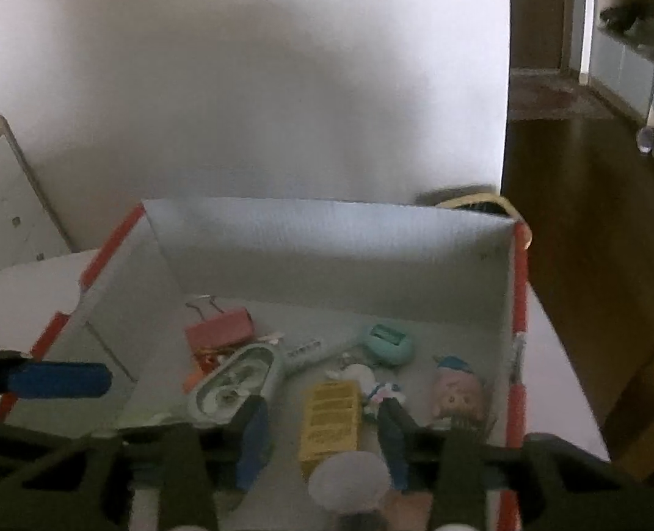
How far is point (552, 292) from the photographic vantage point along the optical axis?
126.4 cm

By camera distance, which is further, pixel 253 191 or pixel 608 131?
pixel 608 131

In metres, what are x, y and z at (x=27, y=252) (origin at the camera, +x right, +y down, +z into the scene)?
(-0.775, -0.047, 0.996)

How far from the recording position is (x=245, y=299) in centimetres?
37.1

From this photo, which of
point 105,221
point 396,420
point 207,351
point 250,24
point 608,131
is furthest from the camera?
point 608,131

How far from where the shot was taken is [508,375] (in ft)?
0.62

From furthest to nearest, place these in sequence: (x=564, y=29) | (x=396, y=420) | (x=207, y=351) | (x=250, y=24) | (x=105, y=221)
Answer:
(x=564, y=29) > (x=105, y=221) > (x=250, y=24) > (x=207, y=351) > (x=396, y=420)

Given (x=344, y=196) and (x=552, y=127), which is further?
(x=552, y=127)

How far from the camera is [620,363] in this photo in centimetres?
104.0

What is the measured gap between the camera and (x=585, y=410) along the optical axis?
0.851 feet

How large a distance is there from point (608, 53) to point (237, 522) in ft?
8.89

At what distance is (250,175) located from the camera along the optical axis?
3.716ft

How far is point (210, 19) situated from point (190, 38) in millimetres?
63

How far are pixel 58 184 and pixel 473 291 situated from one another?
3.856 feet

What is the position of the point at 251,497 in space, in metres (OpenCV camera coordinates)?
(-0.046, 0.141, 0.248)

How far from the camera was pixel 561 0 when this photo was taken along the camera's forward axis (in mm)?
2074

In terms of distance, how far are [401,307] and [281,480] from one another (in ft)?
0.48

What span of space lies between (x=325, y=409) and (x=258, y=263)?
129 mm

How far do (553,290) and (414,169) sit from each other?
1.890 feet

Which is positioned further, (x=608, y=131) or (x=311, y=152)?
(x=608, y=131)

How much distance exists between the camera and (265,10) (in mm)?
848

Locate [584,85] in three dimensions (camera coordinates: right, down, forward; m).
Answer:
(1.527, -1.105, 2.257)

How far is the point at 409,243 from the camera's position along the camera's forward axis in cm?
28.4
